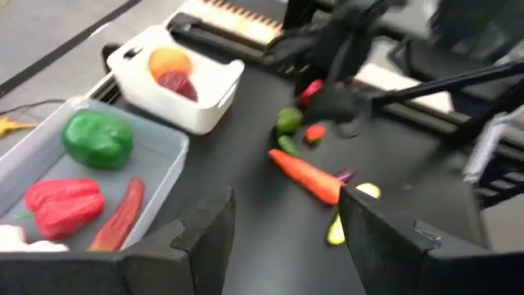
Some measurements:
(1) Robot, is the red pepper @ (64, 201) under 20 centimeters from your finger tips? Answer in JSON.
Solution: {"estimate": false}
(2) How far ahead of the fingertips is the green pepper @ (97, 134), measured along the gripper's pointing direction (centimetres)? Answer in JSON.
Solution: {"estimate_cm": 24.6}
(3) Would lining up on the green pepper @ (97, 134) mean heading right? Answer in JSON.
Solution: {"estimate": false}
